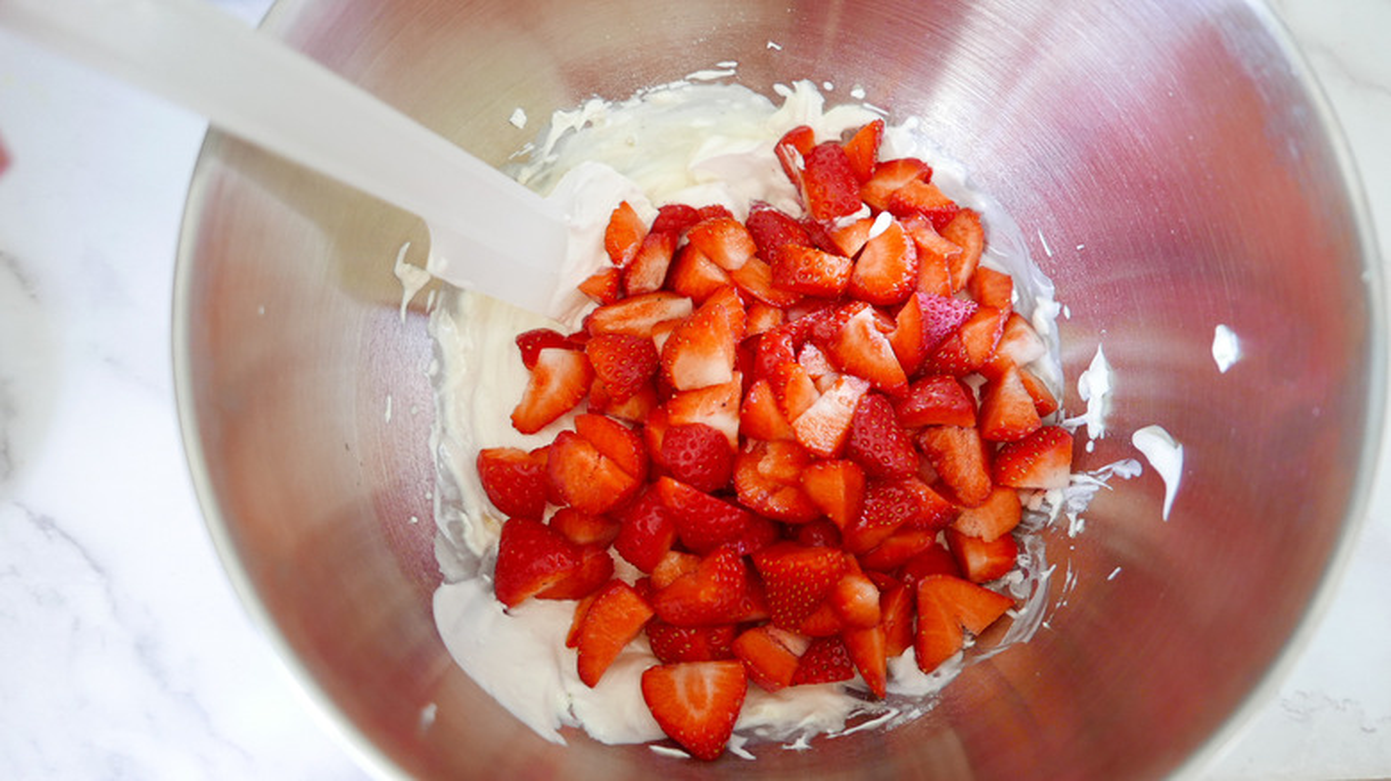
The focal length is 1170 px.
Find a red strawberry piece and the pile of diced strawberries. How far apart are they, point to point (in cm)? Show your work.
Red strawberry piece: at (696, 703), depth ≈ 27.6 cm
Pile of diced strawberries: at (778, 443), depth ≈ 30.0 cm
Difference across the image ≈ 6.4 cm
Depth difference = 30.0 - 27.6 = 2.4 cm
Total distance = sqrt(difference across the image^2 + depth difference^2) = sqrt(6.4^2 + 2.4^2) = 6.8 cm
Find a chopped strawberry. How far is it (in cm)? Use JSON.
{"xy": [639, 314], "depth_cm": 31.3}
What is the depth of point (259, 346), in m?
0.255
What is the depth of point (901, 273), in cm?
30.8
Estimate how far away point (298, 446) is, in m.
0.259
